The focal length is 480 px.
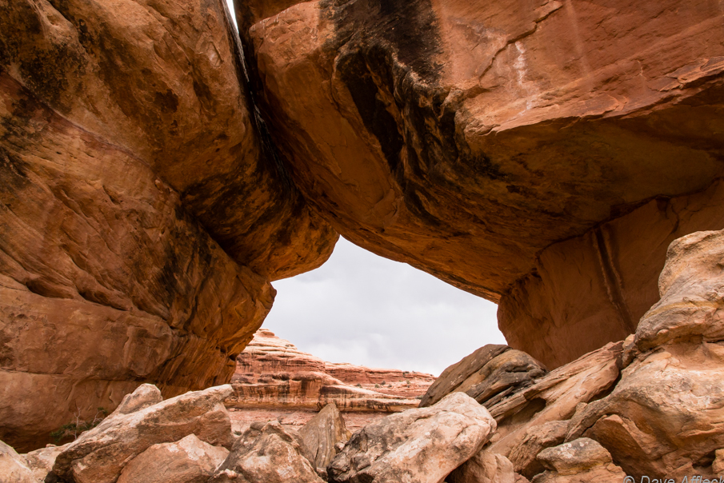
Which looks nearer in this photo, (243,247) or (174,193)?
(174,193)

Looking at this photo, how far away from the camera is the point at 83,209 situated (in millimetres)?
7118

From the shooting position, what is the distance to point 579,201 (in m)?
7.09

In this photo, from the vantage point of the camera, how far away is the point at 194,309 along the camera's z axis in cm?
937

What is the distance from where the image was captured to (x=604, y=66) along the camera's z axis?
5552mm

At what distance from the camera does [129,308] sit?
786 cm

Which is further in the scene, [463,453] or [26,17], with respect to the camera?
[26,17]

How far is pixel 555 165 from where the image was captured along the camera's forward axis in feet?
21.0

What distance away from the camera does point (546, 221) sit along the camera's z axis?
7.73 metres

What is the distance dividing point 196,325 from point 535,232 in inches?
265

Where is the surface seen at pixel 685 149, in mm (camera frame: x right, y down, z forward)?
(3903, -1104, 5814)

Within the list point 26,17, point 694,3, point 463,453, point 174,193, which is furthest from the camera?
point 174,193

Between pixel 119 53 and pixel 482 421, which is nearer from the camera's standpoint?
pixel 482 421

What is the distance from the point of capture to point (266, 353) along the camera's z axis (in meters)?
22.8

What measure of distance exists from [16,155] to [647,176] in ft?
28.0

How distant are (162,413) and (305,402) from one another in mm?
15775

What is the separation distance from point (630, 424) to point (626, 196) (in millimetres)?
3988

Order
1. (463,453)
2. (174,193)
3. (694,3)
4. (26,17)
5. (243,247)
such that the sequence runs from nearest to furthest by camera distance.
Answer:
1. (463,453)
2. (694,3)
3. (26,17)
4. (174,193)
5. (243,247)

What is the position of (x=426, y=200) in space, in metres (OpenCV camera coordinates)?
(1.08, -0.69, 8.06)

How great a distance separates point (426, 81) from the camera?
637 centimetres

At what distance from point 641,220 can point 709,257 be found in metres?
2.62

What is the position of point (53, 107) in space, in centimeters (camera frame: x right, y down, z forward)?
(-444, -193, 689)

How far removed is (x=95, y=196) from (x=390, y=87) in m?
4.70
